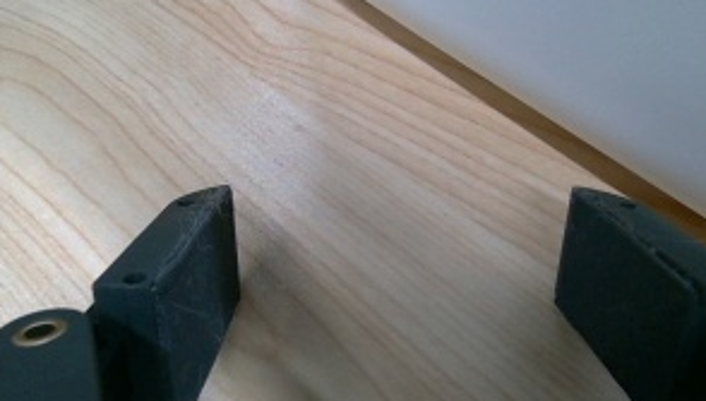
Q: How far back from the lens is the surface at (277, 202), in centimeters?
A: I'd say 11.5 centimeters.
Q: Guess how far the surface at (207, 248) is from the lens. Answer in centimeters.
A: I'd estimate 7.9 centimeters.
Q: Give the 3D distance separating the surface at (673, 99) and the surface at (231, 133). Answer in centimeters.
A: About 9.1 centimeters, straight-line.
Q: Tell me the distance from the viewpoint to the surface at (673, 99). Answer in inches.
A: Around 3.5 inches.
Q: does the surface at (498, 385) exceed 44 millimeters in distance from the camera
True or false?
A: true
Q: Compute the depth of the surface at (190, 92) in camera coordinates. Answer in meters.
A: Around 0.131 meters.
